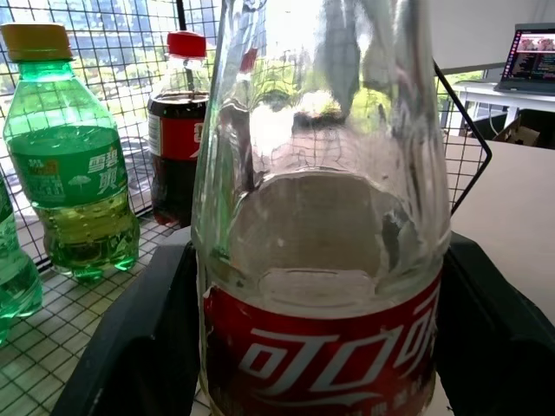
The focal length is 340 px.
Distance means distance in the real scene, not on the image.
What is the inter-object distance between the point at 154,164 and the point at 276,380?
0.811ft

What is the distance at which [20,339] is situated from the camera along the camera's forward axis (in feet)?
0.644

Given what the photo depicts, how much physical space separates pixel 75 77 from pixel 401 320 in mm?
234

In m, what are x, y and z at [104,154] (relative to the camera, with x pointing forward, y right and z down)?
(0.211, -0.111, -0.033)

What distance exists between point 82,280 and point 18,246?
0.201 ft

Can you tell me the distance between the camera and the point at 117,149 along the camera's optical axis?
8.70 inches

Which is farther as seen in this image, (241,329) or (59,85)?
(59,85)

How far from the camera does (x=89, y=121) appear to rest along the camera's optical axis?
8.04 inches

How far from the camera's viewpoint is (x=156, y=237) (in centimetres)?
27.8

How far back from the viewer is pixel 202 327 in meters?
0.070

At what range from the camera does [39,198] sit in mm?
204

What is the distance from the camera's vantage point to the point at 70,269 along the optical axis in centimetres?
22.9

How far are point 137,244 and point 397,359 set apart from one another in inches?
8.98

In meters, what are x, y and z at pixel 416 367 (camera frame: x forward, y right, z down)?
(0.065, 0.026, 0.031)

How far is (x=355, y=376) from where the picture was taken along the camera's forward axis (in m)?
0.059

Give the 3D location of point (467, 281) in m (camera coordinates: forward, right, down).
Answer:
(0.067, 0.037, 0.015)

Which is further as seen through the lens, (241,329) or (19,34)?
(19,34)

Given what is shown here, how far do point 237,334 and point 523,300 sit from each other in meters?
0.053

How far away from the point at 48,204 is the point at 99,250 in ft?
0.141

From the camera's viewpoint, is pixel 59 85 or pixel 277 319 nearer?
pixel 277 319

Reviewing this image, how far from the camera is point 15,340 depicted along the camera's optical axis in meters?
0.196
